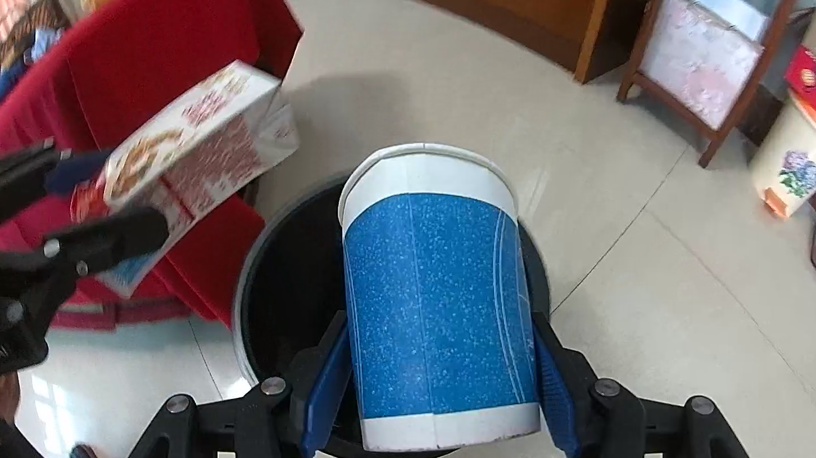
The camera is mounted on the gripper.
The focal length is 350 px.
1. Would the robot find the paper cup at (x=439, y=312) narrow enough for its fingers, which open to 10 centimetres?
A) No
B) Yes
B)
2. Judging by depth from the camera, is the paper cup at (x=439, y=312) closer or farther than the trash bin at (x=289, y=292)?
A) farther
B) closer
B)
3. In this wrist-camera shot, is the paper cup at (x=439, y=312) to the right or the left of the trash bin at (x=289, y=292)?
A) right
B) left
A)
